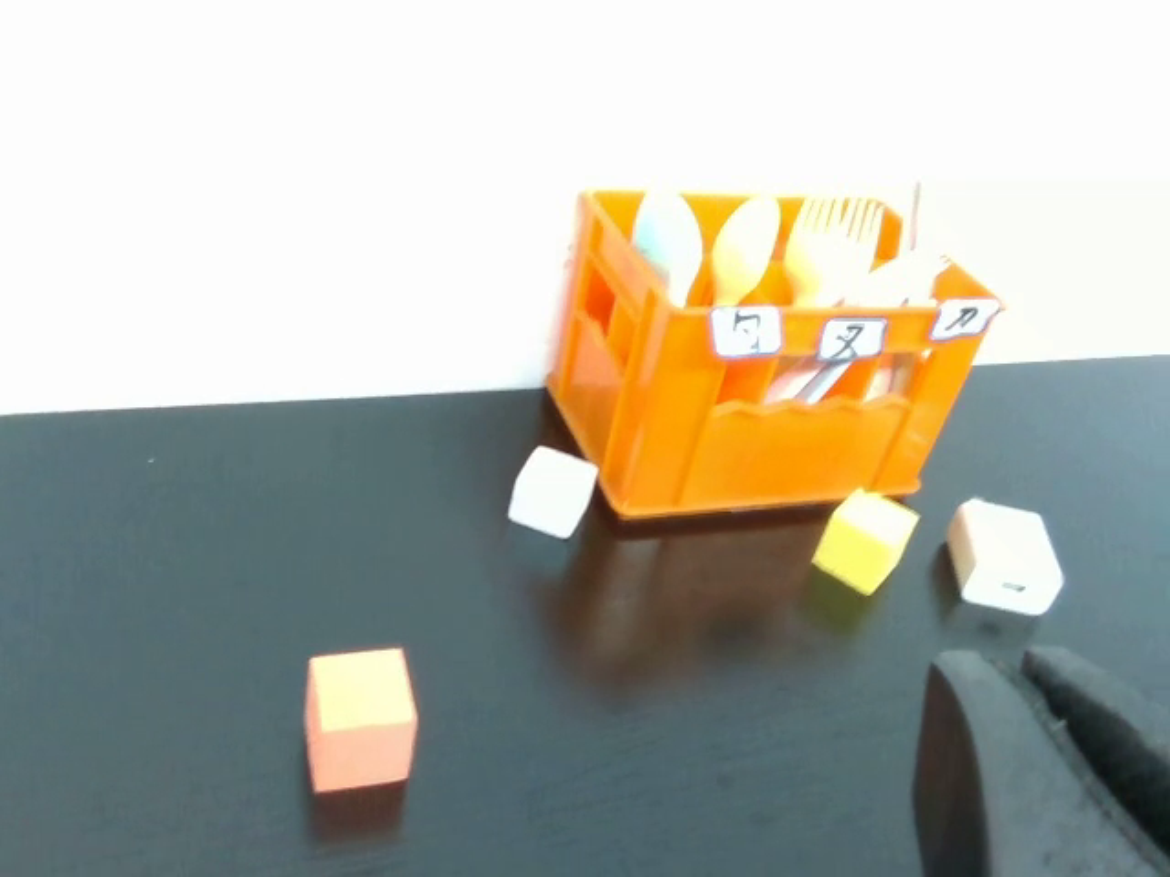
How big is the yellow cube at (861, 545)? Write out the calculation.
Actual span ≈ 5.1 cm
Edges: (843, 581), (885, 498)
Span in pixels = √((885 − 843)² + (581 − 498)²) = 93 px
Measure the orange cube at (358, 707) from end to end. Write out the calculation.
Actual span ≈ 5.2 cm
Edges: (353, 652), (367, 784)
Span in pixels = √((367 − 353)² + (784 − 652)²) = 133 px
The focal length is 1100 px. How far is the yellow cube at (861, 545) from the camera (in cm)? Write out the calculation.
Depth = focal length × actual span / span in pixels = 1100 × 5.1 / 93 = 60.3 cm
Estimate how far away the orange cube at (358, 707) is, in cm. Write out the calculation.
Depth = focal length × actual span / span in pixels = 1100 × 5.2 / 133 = 43.0 cm
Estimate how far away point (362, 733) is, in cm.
42.1
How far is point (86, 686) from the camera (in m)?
0.455
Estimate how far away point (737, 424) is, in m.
0.586
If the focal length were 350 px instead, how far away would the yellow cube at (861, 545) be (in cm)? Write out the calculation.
Depth = focal length × actual span / span in pixels = 350 × 5.1 / 93 = 19.2 cm
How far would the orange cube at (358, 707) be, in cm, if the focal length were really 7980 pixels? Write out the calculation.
Depth = focal length × actual span / span in pixels = 7980 × 5.2 / 133 = 312.0 cm
